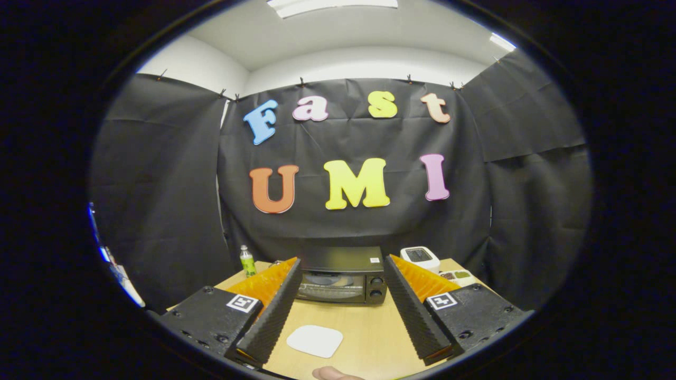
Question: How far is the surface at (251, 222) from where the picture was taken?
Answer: 92.4 centimeters.

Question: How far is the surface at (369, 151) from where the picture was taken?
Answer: 95.4 centimeters.

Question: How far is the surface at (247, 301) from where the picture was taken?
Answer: 6.2 centimeters.

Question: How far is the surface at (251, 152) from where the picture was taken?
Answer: 99.8 centimeters.

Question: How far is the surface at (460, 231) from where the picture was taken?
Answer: 85.9 centimeters.

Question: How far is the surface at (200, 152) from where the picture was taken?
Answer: 78.3 centimeters.

